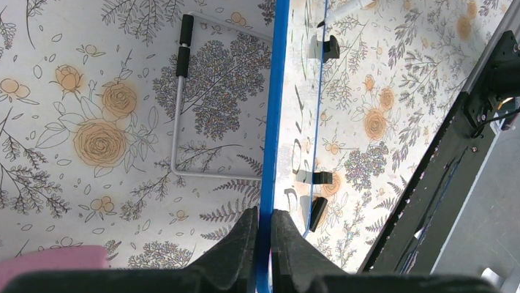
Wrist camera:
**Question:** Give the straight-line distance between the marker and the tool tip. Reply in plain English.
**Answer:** 31.4 cm, roughly.

